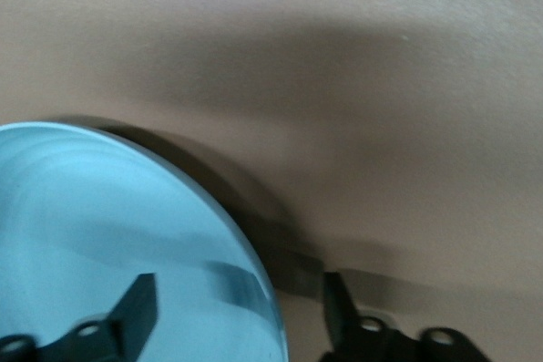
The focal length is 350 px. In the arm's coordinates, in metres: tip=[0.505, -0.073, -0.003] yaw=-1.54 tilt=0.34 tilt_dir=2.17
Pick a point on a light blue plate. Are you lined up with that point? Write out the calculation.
Light blue plate: at (77, 212)
Spot straight below the gripper: (240, 282)
Offset right in the image: about -0.089 m
Offset up in the image: about 0.025 m
Image right, in the arm's axes = (cos(yaw), sin(yaw)) = (cos(-1.54), sin(-1.54)) = (0.031, -1.000)
Image up, in the arm's axes = (-sin(yaw), cos(yaw)) = (1.000, 0.031)
Move = offset right * image right + offset up * image up = -0.089 * (0.031, -1.000) + 0.025 * (1.000, 0.031) = (0.022, 0.090) m
New position = tip + move = (0.505, -0.073) + (0.022, 0.090) = (0.527, 0.017) m
Distance to move = sqrt(0.022^2 + 0.090^2) = 0.093 m
Lined up (within 0.02 m)? 0.093 >= 0.02, so no
